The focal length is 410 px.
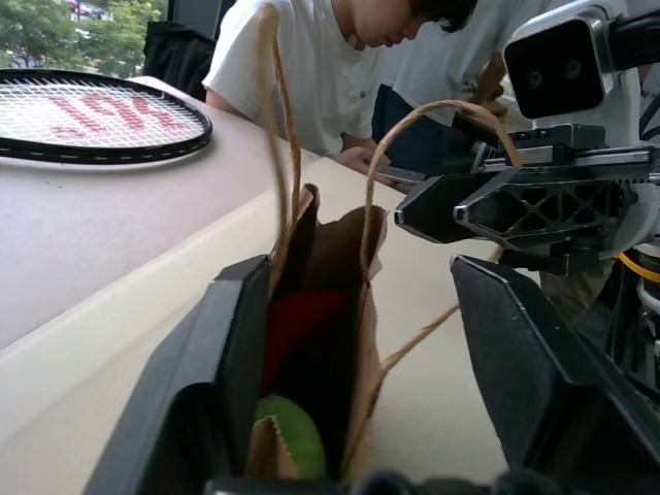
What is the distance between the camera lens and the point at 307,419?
17.7 centimetres

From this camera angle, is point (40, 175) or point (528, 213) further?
point (40, 175)

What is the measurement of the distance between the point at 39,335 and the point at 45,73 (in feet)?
1.649

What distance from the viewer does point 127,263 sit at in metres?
0.359

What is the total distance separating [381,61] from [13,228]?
31.64 inches

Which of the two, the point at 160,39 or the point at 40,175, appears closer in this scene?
the point at 40,175

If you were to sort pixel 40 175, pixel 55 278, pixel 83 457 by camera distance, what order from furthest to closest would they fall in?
pixel 40 175, pixel 55 278, pixel 83 457

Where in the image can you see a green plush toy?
(294, 434)

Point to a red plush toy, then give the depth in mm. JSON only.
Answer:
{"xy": [300, 321], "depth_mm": 191}

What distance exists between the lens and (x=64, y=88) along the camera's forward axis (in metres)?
0.583

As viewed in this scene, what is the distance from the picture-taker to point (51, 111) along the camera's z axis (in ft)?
1.692

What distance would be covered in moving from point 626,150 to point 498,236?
0.216ft

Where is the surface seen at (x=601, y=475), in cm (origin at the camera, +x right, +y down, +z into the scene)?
(4.2, 3.6, 6.3)

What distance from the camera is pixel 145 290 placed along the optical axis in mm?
339

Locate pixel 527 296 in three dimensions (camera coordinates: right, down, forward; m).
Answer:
(0.037, 0.009, 0.077)

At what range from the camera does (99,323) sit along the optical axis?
29.8cm

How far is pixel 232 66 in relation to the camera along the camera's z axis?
73.9 centimetres

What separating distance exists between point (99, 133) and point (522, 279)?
567 mm

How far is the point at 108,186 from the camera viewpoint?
1.462 feet
